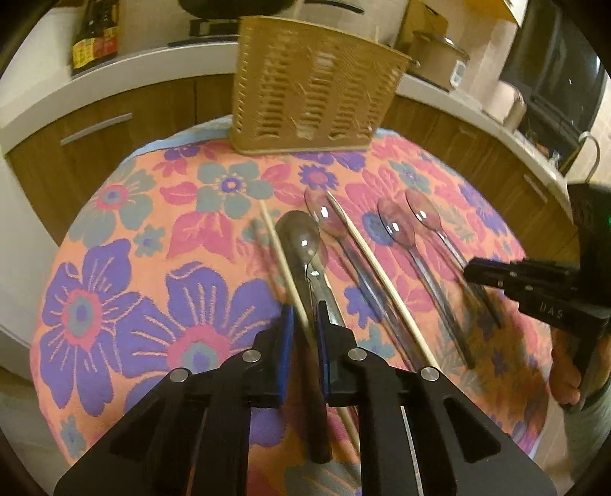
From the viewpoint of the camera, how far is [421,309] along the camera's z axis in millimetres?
160

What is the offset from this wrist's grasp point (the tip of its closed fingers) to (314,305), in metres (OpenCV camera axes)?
(0.006, -0.003, 0.010)

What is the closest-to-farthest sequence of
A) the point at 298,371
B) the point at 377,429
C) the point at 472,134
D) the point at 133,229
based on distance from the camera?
the point at 377,429 → the point at 298,371 → the point at 133,229 → the point at 472,134

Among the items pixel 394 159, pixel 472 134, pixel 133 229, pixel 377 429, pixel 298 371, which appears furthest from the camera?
pixel 472 134

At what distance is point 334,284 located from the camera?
0.157 meters

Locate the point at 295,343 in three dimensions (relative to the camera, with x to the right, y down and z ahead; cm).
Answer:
(-0.5, 5.1, 12.6)

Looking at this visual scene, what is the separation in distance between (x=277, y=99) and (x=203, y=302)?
0.185 metres

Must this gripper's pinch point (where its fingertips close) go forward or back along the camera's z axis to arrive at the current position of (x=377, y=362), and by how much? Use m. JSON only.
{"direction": "back", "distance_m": 0.058}

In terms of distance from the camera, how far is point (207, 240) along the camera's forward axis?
0.155m

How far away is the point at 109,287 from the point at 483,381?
0.292 meters

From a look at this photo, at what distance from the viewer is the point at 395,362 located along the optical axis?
0.132 m

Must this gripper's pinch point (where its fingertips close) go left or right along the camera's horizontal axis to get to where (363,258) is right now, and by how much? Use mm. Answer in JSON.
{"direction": "right", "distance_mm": 45}

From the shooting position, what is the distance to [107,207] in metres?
0.148

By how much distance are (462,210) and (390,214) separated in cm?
14.2

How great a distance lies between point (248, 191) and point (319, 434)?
0.612 ft

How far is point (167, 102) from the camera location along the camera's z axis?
25.7cm

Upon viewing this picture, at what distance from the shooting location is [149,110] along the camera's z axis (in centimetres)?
25.1

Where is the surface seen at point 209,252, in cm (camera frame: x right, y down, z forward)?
(-6.5, -0.1, 15.0)

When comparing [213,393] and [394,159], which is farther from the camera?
[394,159]

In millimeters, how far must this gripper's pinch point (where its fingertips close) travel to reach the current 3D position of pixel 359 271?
58

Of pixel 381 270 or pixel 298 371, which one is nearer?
pixel 298 371

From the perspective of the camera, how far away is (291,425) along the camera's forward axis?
10.1 cm

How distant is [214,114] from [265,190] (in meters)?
0.241

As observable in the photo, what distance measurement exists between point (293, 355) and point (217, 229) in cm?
10.2

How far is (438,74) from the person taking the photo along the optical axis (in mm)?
628

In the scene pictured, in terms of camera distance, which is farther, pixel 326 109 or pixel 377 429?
pixel 326 109

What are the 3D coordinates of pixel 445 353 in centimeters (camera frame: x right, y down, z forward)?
(10.5, 7.5, 14.2)
